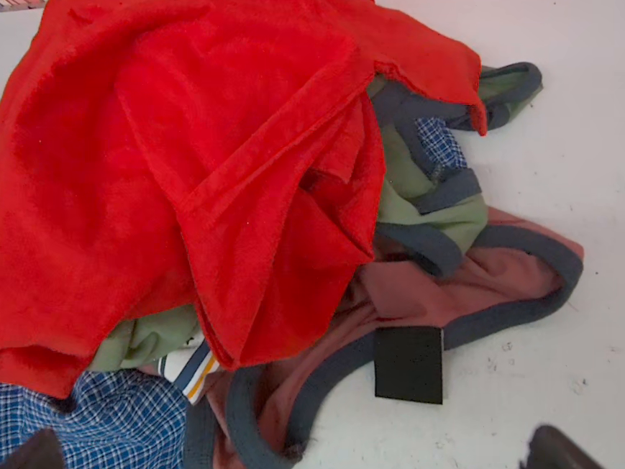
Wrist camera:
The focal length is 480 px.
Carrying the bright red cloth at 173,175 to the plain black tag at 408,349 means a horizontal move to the right in the frame.
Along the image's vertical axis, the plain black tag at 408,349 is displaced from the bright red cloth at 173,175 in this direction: down.
